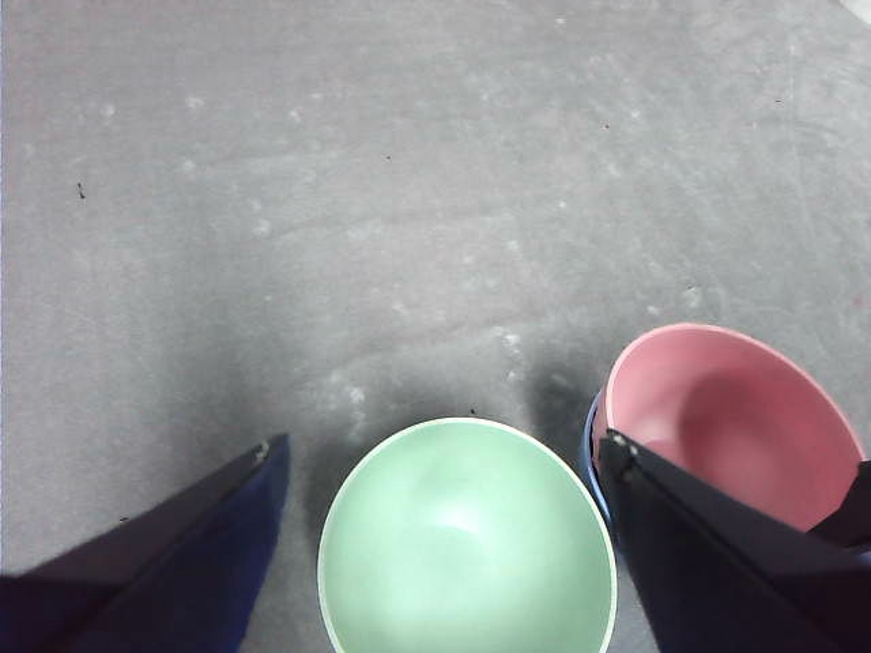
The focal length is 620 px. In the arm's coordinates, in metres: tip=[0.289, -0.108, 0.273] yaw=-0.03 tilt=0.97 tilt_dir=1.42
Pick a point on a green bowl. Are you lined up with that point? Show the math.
Green bowl: at (463, 544)
Where the gripper would land if lowered vertically: (371, 627)
Offset right in the picture: about 0.055 m
Offset up in the picture: about 0.052 m
Picture right, in the arm's axes = (cos(yaw), sin(yaw)) = (cos(-0.03), sin(-0.03)) = (1.000, -0.030)
Picture up, in the arm's axes = (-sin(yaw), cos(yaw)) = (0.030, 1.000)
Move = offset right * picture right + offset up * picture up = 0.055 * (1.000, -0.030) + 0.052 * (0.030, 1.000) = (0.057, 0.050) m
New position = tip + move = (0.289, -0.108) + (0.057, 0.050) = (0.346, -0.058) m
Length of the move = sqrt(0.057^2 + 0.050^2) = 0.076 m
Lined up (within 0.02 m)? 0.076 >= 0.02, so no
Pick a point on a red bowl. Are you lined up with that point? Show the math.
Red bowl: at (735, 407)
Where the gripper would land if lowered vertically: (371, 627)
Offset right in the picture: about 0.221 m
Offset up in the picture: about 0.129 m
Picture right, in the arm's axes = (cos(yaw), sin(yaw)) = (cos(-0.03), sin(-0.03)) = (1.000, -0.030)
Picture up, in the arm's axes = (-sin(yaw), cos(yaw)) = (0.030, 1.000)
Move = offset right * picture right + offset up * picture up = 0.221 * (1.000, -0.030) + 0.129 * (0.030, 1.000) = (0.225, 0.122) m
New position = tip + move = (0.289, -0.108) + (0.225, 0.122) = (0.514, 0.014) m
Length of the move = sqrt(0.225^2 + 0.122^2) = 0.256 m
Lined up (within 0.02 m)? 0.256 >= 0.02, so no
